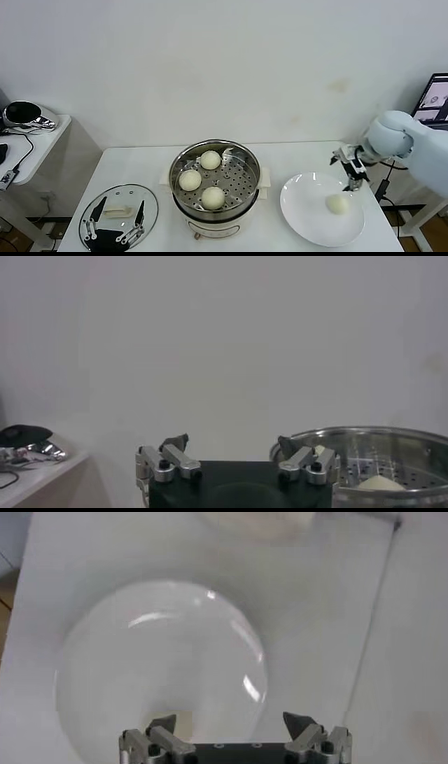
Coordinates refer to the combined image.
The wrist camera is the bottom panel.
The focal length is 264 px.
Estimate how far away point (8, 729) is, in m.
0.349
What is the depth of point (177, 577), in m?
0.398
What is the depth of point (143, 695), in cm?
39.6
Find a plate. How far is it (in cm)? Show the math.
Location: (162, 658)
Opposite edges: (57, 703), (259, 640)
Size in the image = √((259 - 57)² + (703 - 640)²) = 212 px
Real size ≈ 30.6 cm
Distance = focal length · real size / size in the image = 264 · 30.6 / 212 = 38.1 cm
